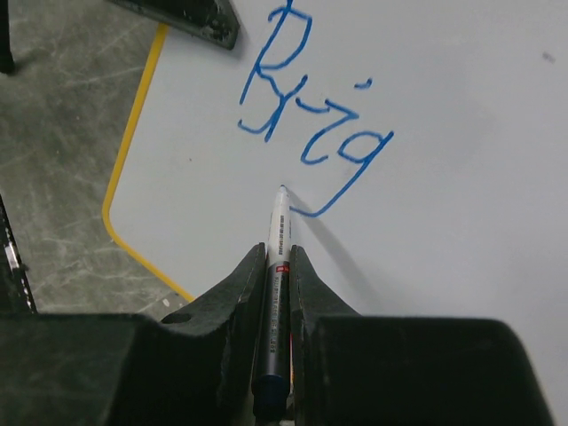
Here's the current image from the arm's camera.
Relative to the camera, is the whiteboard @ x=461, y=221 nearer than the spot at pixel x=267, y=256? No.
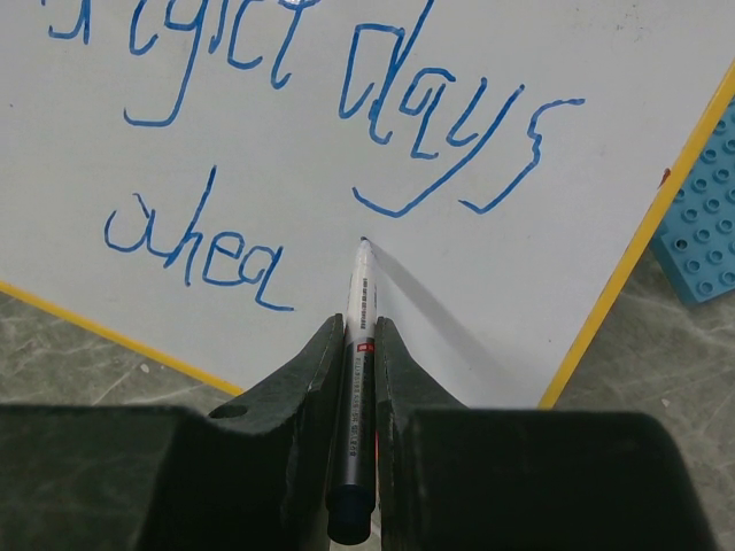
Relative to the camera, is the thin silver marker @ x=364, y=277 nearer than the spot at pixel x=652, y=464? No.
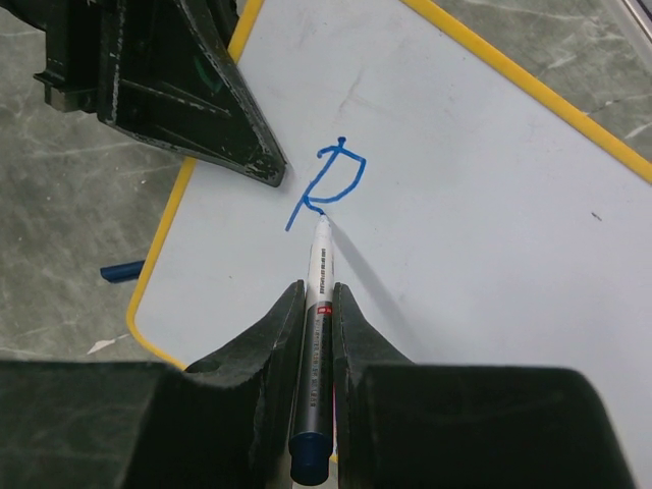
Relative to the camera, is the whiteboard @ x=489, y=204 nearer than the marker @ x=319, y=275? No.
